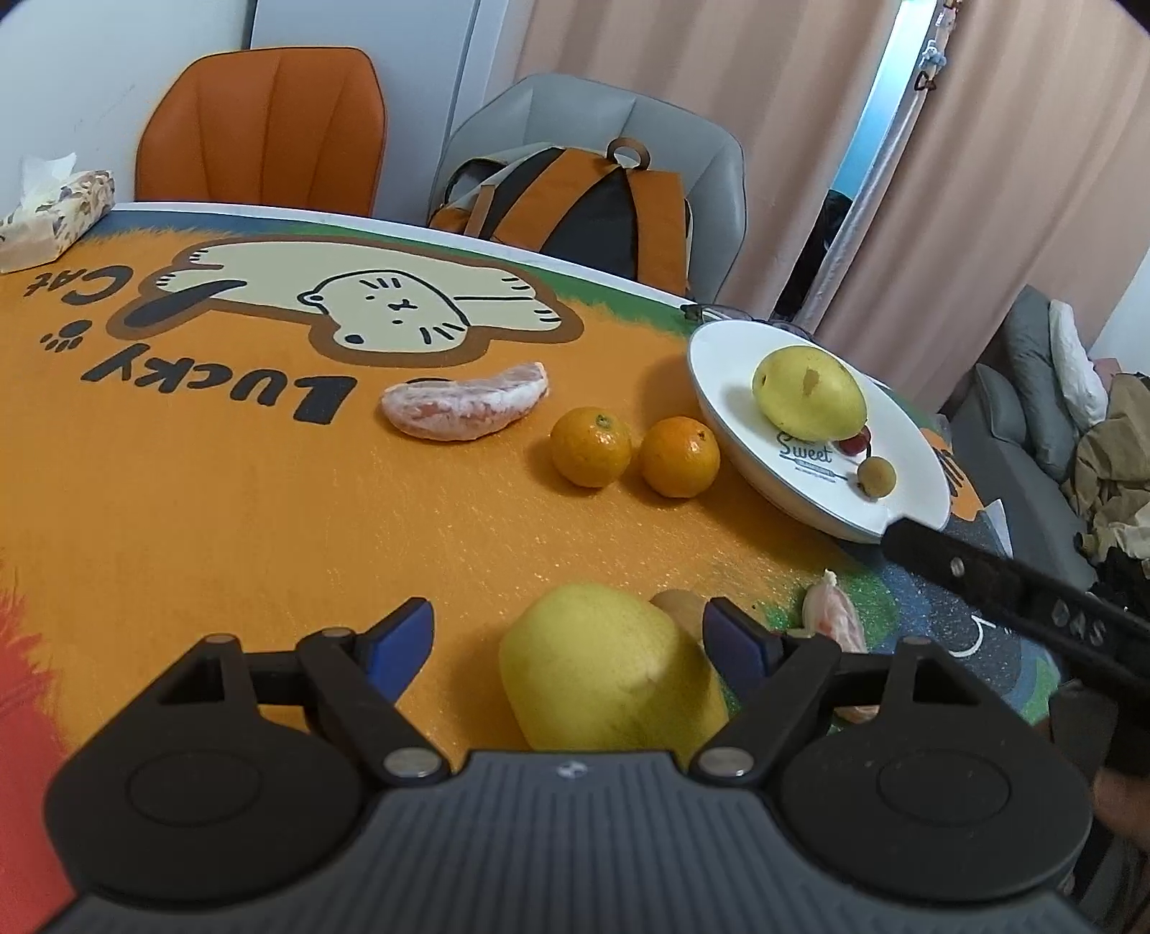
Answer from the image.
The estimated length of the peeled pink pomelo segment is 83 mm.
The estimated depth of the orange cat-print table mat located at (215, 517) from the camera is 190 mm.
